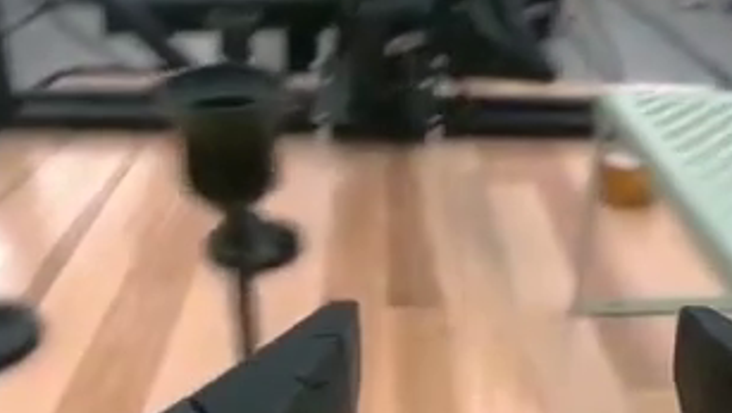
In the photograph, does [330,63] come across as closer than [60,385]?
No

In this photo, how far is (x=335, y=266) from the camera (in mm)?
547

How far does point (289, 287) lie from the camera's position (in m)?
0.523

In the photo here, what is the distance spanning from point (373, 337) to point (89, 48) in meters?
0.569

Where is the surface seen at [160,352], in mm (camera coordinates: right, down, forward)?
(-118, 84, 464)

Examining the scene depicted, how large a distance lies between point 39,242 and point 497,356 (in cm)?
33.7

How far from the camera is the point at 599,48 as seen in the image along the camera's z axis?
12.958 ft

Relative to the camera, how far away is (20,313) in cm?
47.6

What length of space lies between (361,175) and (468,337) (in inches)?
9.49

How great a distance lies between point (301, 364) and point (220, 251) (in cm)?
47.7

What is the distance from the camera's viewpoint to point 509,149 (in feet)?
2.398

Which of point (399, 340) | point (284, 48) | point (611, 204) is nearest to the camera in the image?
point (399, 340)

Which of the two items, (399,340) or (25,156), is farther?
(25,156)

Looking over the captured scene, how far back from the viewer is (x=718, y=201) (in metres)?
0.305

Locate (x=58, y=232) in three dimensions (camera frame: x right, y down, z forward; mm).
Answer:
(-221, 19, 586)

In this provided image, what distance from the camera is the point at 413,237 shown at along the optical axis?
1.920ft

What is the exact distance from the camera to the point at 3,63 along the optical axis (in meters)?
0.731

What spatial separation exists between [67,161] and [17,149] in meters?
0.058

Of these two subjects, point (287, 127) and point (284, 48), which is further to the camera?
point (284, 48)

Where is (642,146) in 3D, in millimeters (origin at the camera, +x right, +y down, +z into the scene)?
(134, -29, 363)

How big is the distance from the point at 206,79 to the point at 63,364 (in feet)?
1.031

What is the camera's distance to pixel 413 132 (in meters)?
0.750

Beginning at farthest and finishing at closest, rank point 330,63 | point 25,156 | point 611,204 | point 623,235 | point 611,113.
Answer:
point 330,63 > point 25,156 > point 611,204 > point 623,235 > point 611,113
